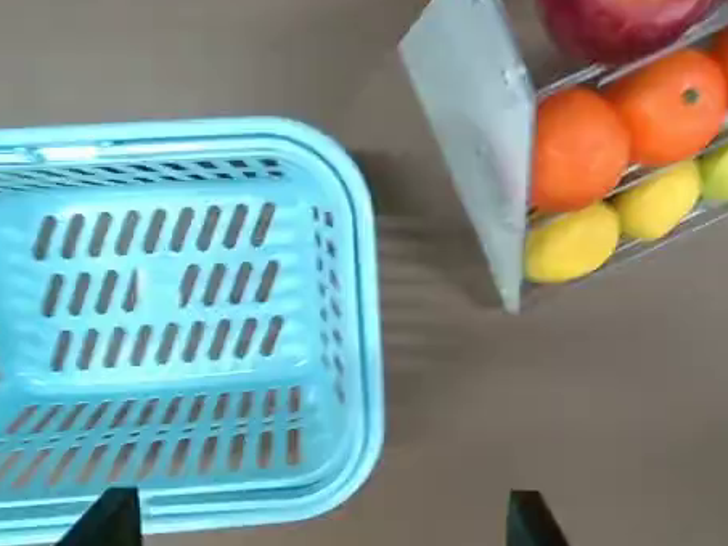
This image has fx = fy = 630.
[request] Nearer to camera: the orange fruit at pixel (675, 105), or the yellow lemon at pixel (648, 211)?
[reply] the orange fruit
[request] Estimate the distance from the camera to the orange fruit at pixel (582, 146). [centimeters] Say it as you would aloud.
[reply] thirty-seven centimetres
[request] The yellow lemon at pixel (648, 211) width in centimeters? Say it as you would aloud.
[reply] four centimetres
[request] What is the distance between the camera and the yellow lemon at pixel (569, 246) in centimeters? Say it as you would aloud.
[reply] forty-eight centimetres
